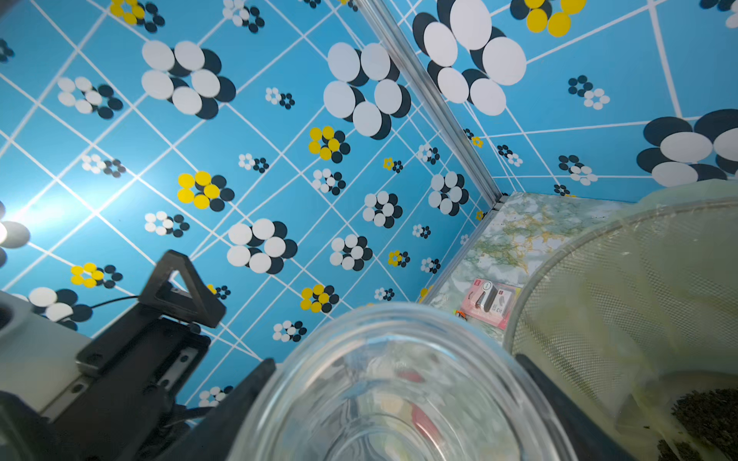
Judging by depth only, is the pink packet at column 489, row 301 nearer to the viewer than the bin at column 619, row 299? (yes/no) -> no
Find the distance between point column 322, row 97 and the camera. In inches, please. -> 24.5 in
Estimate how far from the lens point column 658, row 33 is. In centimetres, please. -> 33.2 cm
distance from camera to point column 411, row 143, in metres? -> 0.727 m
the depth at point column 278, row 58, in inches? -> 22.7 in
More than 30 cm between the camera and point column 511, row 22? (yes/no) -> yes
